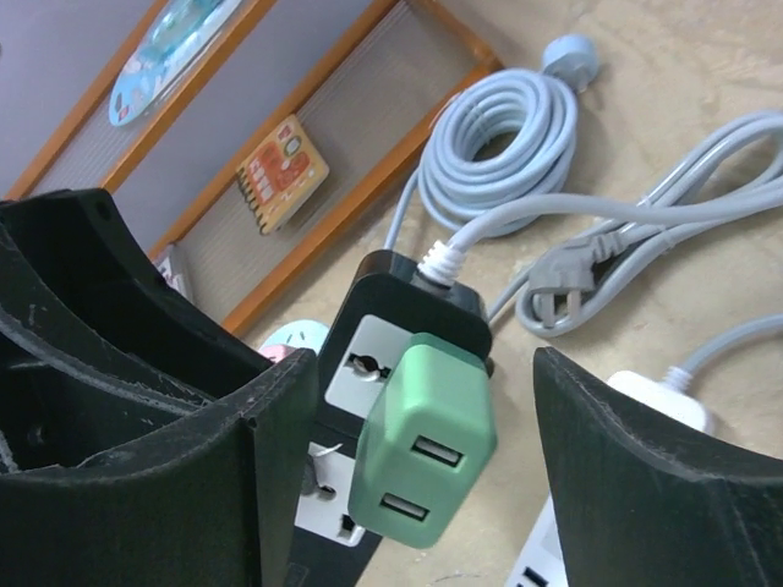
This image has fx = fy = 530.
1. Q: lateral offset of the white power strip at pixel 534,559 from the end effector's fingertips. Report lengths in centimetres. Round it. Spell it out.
five centimetres right
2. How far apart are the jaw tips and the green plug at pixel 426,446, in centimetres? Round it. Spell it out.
three centimetres
